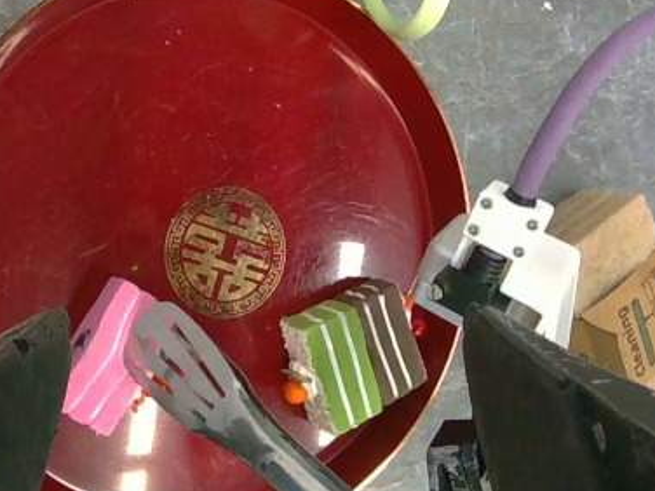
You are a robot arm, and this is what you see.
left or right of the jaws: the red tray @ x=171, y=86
Should be left.
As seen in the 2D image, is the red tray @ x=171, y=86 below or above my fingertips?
In the 2D image, the red tray @ x=171, y=86 is above the fingertips.
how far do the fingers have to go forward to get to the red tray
About 20 centimetres, forward only.
